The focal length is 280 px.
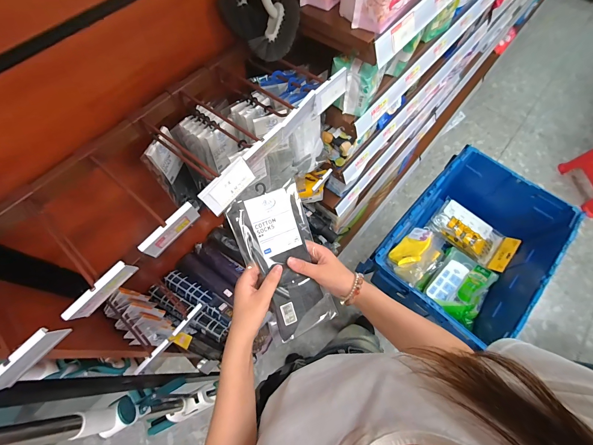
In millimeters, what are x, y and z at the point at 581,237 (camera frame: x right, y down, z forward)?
(1646, 86, 1628)

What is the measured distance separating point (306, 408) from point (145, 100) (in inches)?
22.25

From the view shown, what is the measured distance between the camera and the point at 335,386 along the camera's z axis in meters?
0.334

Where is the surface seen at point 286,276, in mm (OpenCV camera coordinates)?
(-15, 85, 439)

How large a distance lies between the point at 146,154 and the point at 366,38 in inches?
15.89

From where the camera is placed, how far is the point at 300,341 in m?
1.415

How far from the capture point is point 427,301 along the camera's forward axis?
791 millimetres

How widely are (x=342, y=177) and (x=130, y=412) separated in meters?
0.660

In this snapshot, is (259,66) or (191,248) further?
(191,248)

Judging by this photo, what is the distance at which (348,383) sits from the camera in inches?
13.01

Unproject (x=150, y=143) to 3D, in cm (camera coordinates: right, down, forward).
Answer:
(-25.2, -13.7, 48.6)

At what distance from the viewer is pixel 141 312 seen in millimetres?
646

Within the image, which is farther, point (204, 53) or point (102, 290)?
point (204, 53)

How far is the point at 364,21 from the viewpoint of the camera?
43.9cm

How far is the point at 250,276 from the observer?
16.73 inches

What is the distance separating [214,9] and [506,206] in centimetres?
111.3

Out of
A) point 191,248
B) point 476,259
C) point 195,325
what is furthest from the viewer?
point 476,259

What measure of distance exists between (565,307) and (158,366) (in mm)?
2088

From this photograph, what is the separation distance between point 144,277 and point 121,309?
249 mm

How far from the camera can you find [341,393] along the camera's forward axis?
12.62 inches

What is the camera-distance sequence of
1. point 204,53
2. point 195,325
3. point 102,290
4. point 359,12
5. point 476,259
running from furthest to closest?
point 476,259, point 195,325, point 204,53, point 359,12, point 102,290

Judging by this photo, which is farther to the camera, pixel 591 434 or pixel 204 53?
pixel 204 53

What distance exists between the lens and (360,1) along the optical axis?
16.49 inches
